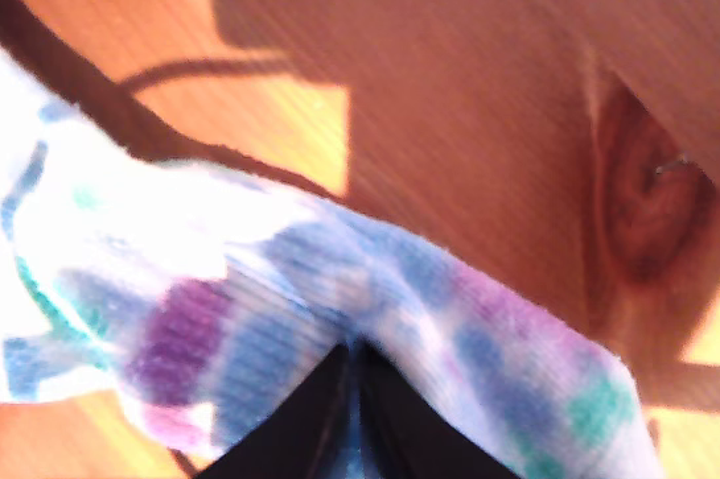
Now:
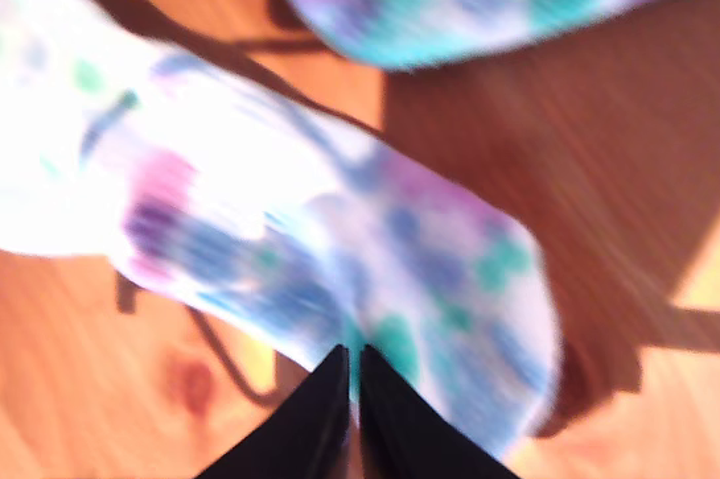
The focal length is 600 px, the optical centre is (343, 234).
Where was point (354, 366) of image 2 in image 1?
on the gripper
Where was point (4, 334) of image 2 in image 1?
out of view
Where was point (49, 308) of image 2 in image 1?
out of view
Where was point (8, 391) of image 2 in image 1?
out of view
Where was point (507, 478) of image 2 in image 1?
on the gripper
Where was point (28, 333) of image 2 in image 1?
out of view
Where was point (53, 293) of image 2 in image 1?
out of view
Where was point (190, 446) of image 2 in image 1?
out of view
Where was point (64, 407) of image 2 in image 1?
out of view
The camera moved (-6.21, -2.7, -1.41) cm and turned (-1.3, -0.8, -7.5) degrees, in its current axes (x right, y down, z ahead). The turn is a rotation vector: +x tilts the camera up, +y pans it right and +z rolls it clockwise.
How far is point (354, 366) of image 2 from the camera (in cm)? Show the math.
Match in image 1: it moves with the camera, so can't triangulate
Depth ≈ 11.8 cm
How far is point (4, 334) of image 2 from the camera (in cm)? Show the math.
Match in image 1: out of view, so can't triangulate
Depth ≈ 19.4 cm
